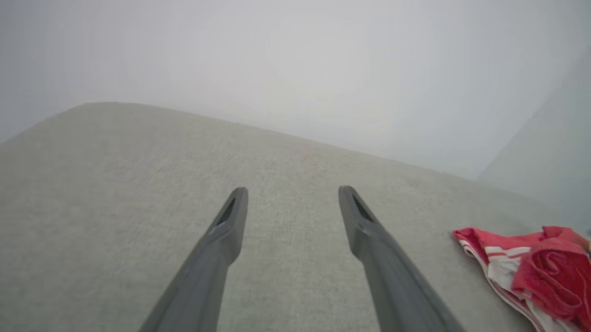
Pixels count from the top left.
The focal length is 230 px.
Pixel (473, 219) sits 28.0cm from the camera.
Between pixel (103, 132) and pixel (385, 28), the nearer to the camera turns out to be pixel (103, 132).
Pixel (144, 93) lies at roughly 47.9cm from the camera.
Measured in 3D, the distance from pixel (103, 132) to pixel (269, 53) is 32.4cm.
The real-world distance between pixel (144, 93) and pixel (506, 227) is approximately 67.1cm.
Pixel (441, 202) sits 29.3cm from the camera.
